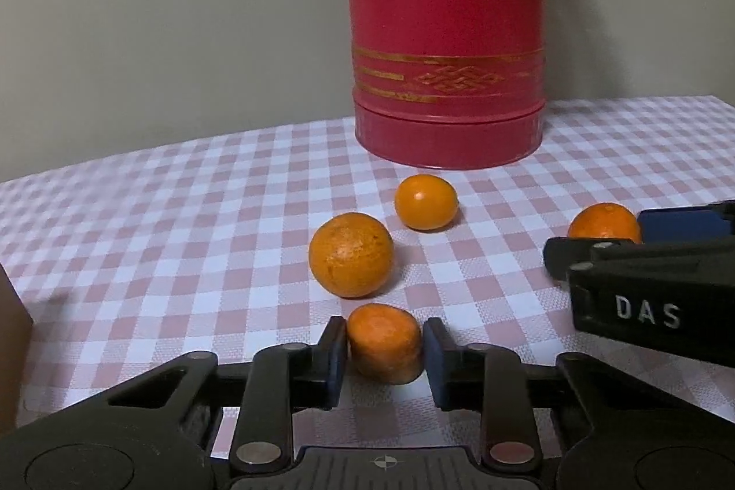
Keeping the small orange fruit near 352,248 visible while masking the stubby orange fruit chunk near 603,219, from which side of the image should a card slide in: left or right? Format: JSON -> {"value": "right"}
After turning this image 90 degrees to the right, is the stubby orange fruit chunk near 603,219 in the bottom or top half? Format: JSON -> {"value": "bottom"}
